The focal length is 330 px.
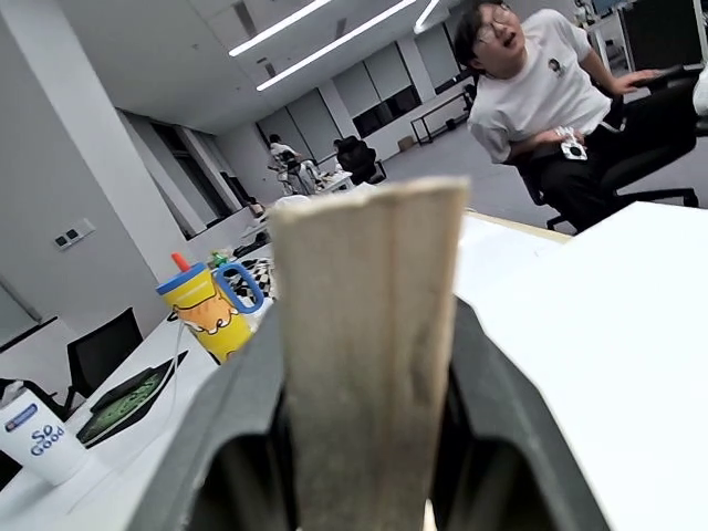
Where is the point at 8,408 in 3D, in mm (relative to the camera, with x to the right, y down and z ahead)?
(-578, 210, 540)

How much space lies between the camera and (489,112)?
4.177 ft

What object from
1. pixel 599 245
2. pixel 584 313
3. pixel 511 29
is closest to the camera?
pixel 584 313

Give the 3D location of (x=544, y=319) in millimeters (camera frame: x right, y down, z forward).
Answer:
(192, 40, 352)

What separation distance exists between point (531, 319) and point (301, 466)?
357 millimetres

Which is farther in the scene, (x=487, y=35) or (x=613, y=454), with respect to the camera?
(x=487, y=35)

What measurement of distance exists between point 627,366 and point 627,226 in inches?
9.55

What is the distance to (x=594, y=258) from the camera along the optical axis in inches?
15.69

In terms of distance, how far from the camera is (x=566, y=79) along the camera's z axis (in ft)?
4.086

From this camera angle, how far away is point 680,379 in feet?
0.764

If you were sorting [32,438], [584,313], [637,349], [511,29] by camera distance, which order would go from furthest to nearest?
[511,29] → [32,438] → [584,313] → [637,349]

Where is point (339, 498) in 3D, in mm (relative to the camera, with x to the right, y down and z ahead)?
(-4, 42, 65)

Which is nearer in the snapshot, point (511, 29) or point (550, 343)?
point (550, 343)

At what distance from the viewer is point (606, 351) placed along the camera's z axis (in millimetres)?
284

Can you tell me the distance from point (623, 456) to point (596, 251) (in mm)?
271

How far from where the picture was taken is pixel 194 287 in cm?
53.5

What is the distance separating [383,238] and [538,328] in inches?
13.75

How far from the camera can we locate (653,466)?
19.9 centimetres

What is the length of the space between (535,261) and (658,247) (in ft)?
0.416

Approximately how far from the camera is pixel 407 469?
63mm

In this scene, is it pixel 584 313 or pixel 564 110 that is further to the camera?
pixel 564 110

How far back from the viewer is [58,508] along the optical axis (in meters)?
0.524

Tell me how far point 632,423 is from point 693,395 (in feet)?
0.143
